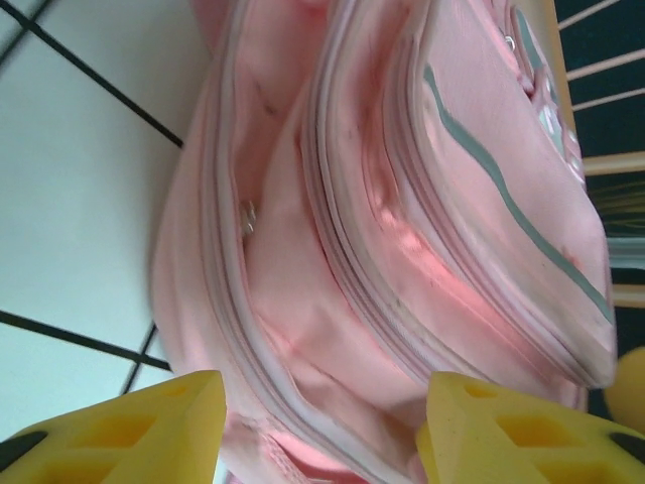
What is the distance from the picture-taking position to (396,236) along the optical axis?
0.141 meters

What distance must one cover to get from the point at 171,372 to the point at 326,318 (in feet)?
0.319

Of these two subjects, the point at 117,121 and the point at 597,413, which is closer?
the point at 117,121

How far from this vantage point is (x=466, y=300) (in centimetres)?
15.1

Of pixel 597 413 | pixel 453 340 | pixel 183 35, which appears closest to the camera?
pixel 453 340

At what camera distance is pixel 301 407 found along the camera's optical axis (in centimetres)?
14.6

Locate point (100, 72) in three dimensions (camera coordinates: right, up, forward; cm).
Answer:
(-9.3, 7.3, 16.7)

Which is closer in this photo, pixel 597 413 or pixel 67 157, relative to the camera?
pixel 67 157

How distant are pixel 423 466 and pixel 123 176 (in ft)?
0.572

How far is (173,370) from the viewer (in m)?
0.182

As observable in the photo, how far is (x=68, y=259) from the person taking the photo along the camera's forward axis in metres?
0.158

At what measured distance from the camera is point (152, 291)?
182 millimetres

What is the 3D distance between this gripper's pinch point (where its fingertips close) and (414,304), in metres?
0.058

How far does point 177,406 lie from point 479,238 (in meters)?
0.114

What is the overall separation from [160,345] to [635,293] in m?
0.840

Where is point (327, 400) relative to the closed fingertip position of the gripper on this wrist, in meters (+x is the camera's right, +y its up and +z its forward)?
(0.001, -0.026, 0.059)

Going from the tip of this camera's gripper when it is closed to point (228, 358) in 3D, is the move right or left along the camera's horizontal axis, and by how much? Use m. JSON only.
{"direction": "left", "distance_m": 0.036}

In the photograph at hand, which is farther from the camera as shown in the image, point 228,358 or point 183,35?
point 183,35

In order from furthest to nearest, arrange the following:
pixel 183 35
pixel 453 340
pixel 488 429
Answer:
pixel 183 35, pixel 453 340, pixel 488 429

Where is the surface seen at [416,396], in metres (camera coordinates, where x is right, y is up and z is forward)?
(0.037, -0.059, 0.153)

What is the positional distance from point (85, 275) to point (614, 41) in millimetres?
539

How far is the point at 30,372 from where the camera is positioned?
14.8 cm

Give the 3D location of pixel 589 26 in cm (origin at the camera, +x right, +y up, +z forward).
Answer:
(28.4, 23.0, 41.7)

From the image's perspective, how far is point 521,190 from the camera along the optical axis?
0.582ft

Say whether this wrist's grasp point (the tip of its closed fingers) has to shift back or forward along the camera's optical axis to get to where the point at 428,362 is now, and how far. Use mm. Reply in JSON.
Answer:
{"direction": "forward", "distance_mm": 48}

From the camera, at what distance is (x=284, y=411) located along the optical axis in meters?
0.147

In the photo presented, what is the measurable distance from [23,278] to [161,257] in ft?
0.162
